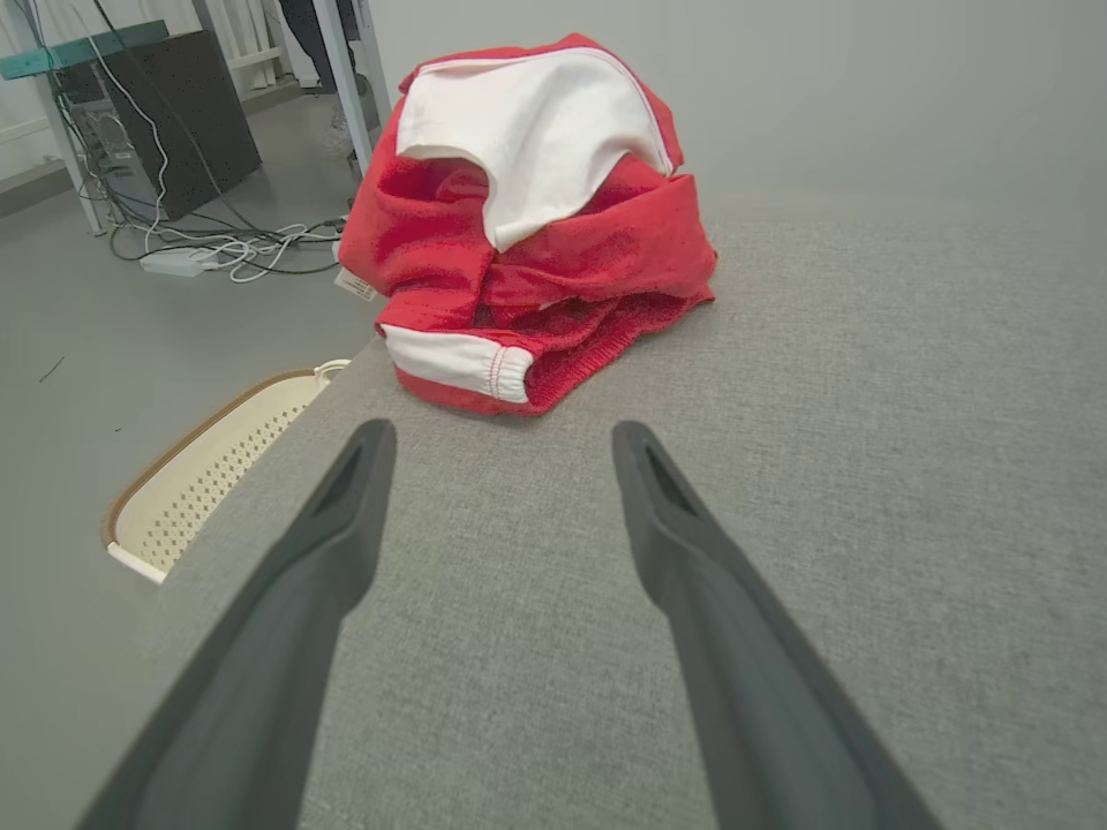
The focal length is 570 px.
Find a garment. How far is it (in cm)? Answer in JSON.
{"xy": [525, 238], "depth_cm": 25.7}
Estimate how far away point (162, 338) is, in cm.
140.1
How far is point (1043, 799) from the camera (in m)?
0.133
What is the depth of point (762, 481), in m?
0.212
